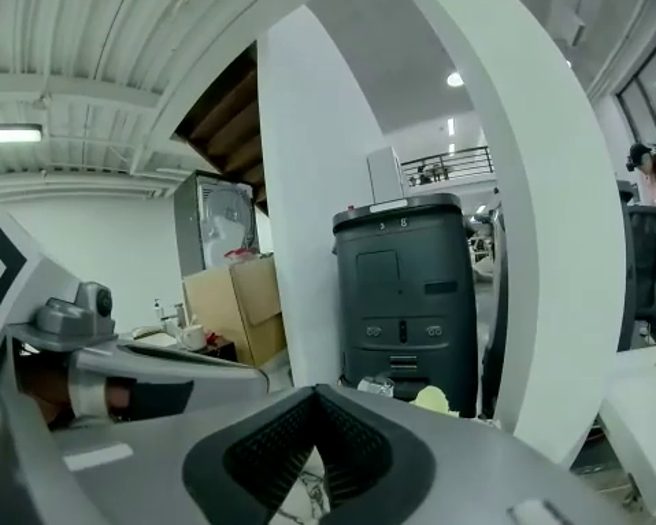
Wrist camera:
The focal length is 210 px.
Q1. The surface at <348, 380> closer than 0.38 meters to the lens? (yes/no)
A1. No.

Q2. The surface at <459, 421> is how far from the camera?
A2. ~0.06 meters.

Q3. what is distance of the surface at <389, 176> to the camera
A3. ~1.90 meters.

